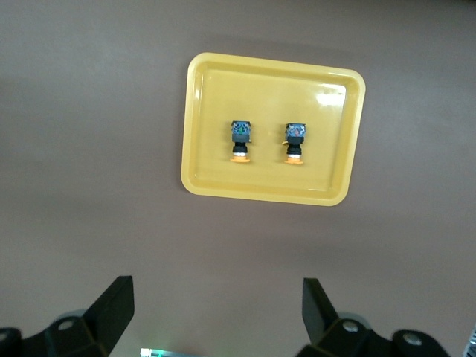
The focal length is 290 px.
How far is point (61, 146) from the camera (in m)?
0.562
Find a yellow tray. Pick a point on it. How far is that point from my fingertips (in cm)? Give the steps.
Where the fingertips would meet: at (220, 284), depth ~ 16.4 cm
Yellow tray: at (268, 93), depth ~ 56.0 cm
Forward = object depth - fingertip depth = 56.0 - 16.4 = 39.6 cm
Right of the fingertips ~ 6.7 cm
Down from the fingertips ~ -22.8 cm
Distance = sqrt(forward**2 + right**2 + down**2) = sqrt(39.6**2 + 6.7**2 + (-22.8)**2) = 46.2 cm
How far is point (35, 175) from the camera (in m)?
0.571
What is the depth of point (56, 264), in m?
0.610
